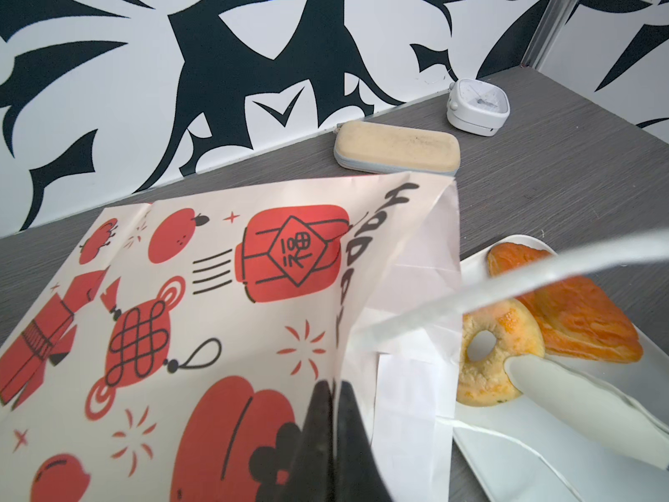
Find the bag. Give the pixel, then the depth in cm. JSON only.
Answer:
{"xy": [223, 304], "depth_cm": 14.6}

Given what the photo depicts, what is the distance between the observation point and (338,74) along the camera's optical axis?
449 mm

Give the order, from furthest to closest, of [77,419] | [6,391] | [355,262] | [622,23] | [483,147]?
1. [622,23]
2. [483,147]
3. [6,391]
4. [77,419]
5. [355,262]

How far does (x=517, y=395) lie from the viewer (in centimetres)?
24.2

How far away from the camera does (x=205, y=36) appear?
33.4cm

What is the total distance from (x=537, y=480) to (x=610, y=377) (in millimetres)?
123

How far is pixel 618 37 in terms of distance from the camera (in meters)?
0.508

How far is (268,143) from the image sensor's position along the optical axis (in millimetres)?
471

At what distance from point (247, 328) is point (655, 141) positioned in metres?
0.694

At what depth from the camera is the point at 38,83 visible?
29.4 centimetres

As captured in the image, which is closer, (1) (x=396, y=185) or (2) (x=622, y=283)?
(1) (x=396, y=185)

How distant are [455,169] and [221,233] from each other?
0.330 m

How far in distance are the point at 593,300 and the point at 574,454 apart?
0.125 meters

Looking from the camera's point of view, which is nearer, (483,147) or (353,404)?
(353,404)

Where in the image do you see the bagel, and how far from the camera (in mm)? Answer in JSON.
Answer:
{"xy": [520, 323], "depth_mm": 236}

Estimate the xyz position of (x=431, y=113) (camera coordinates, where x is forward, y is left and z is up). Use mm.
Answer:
(505, -176, 235)

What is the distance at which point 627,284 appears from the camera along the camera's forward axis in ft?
1.076

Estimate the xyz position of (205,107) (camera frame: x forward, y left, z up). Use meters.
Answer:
(0.390, 0.185, 0.192)

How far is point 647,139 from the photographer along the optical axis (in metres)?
0.467
